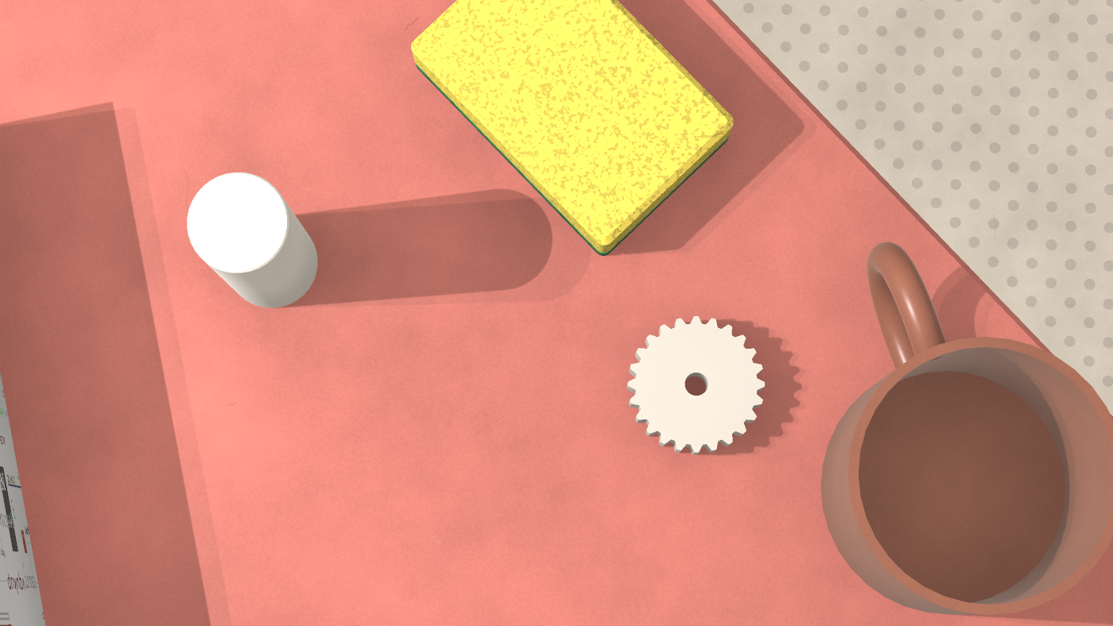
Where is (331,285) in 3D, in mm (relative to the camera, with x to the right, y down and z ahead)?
(-72, -9, 811)

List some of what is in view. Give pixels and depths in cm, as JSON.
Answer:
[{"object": "mug", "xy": [967, 465], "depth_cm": 79.9}, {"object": "sponge", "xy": [575, 105], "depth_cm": 79.0}]

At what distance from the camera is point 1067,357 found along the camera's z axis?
1460 millimetres

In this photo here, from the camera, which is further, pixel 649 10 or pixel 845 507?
pixel 649 10

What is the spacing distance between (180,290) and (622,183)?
147 millimetres

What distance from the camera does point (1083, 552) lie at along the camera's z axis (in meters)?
0.734

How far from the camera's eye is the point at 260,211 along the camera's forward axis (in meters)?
0.727

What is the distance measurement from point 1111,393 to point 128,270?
79.4cm

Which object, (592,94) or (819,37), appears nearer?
(592,94)

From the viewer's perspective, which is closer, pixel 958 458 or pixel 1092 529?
pixel 1092 529

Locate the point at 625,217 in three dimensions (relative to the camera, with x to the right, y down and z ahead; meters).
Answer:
(0.021, -0.030, 0.786)

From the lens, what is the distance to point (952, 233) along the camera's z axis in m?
1.469

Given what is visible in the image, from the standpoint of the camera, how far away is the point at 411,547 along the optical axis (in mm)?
801

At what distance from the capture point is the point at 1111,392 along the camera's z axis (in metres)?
1.458

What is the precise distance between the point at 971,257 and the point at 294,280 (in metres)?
0.760

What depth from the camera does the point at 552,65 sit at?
79.2 cm

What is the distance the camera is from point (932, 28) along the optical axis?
1483 mm

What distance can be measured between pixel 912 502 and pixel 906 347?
51 millimetres
